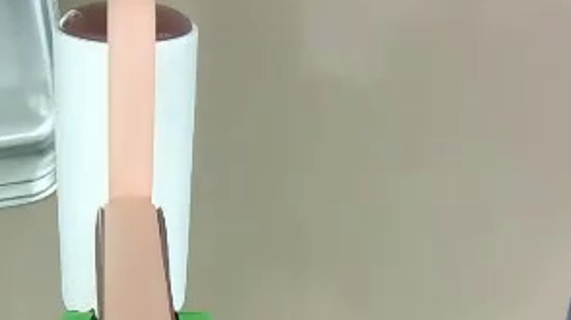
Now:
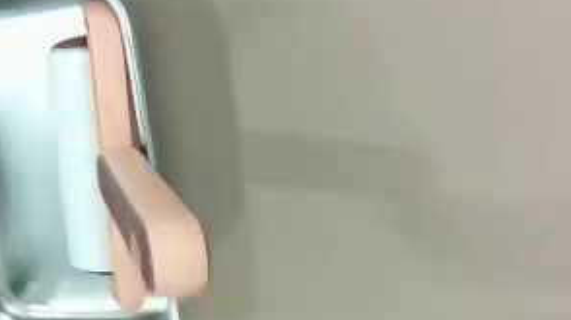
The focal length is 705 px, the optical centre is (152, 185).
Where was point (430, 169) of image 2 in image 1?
[277, 1]
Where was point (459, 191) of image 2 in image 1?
[301, 20]
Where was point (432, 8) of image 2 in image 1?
out of view
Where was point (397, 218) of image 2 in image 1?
[248, 43]
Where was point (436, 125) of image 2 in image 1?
out of view
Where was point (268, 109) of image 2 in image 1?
out of view
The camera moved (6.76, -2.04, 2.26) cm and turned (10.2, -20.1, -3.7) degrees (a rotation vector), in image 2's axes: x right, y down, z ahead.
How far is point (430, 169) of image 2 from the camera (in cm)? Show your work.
Match in image 1: (277, 1)
Lens distortion: too large to triangulate
Estimated depth ≈ 31.2 cm
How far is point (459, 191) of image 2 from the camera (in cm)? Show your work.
Match in image 1: (301, 20)
Lens distortion: too large to triangulate
Estimated depth ≈ 31.1 cm
